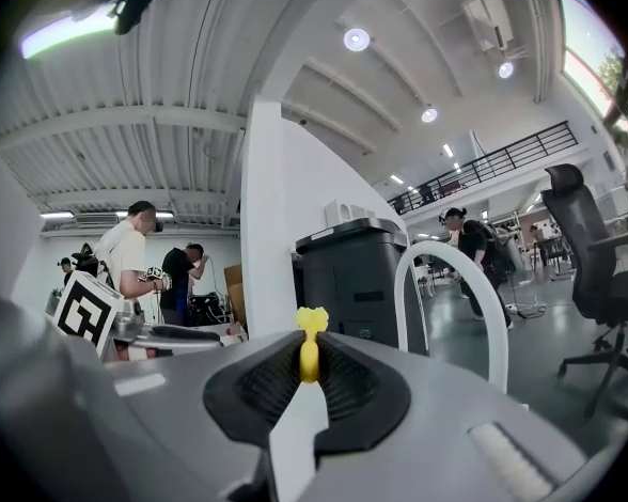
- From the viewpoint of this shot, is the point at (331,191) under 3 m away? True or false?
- true
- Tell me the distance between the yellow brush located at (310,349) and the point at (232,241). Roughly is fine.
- around 4.2 m
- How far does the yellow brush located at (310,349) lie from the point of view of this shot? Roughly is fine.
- around 0.1 m
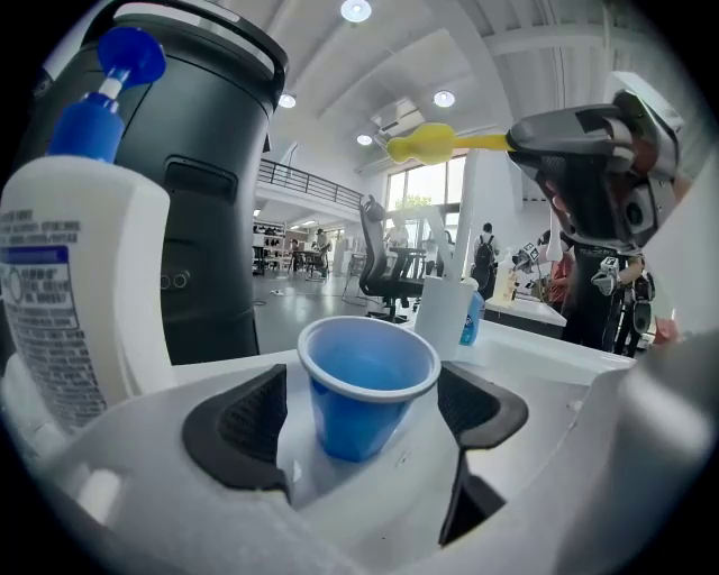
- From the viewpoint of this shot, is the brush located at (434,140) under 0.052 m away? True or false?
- false
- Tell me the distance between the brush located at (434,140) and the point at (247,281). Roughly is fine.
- around 0.4 m
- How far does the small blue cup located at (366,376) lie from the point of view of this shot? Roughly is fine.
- around 0.1 m
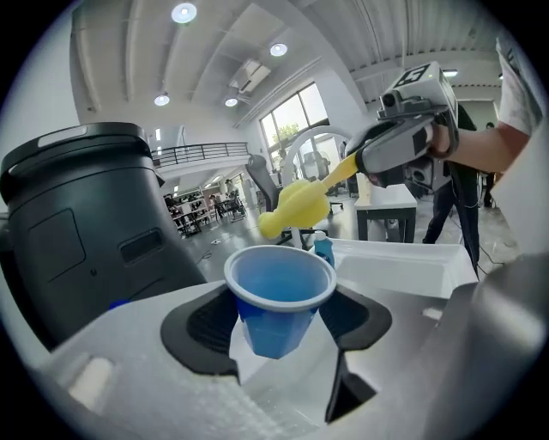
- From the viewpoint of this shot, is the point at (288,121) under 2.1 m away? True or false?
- false
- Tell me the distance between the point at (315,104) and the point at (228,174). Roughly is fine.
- around 4.8 m
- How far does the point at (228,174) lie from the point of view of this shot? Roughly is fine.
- around 5.9 m
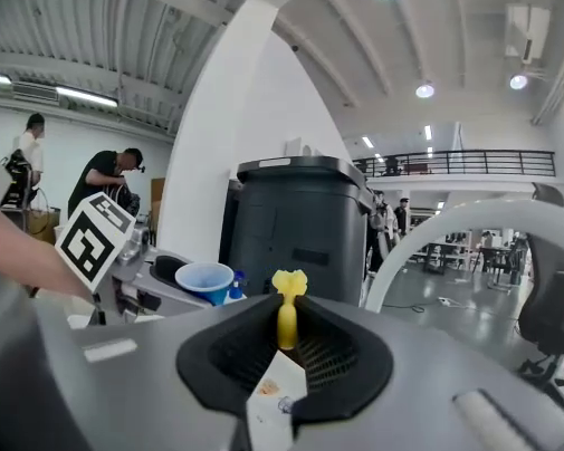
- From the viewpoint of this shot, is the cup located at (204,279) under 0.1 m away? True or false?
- false
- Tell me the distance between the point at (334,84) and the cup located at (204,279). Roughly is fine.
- around 6.2 m
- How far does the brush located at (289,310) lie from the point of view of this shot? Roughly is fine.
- around 0.1 m
